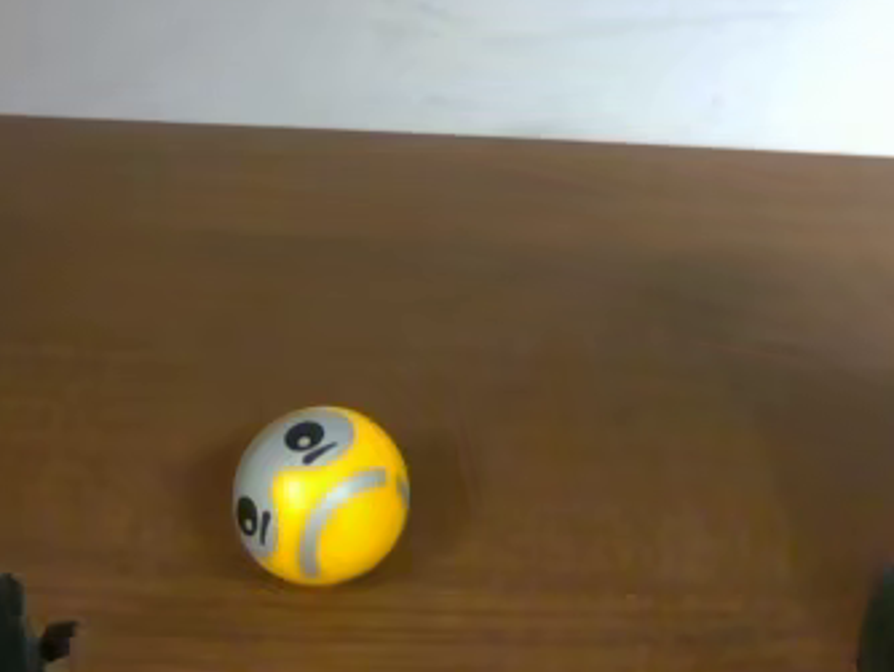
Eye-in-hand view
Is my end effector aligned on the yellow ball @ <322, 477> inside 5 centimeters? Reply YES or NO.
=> NO
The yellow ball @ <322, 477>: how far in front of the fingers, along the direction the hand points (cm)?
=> roughly 14.7 centimeters
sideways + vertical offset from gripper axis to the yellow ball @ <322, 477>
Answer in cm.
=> left 4.2 centimeters / down 9.3 centimeters
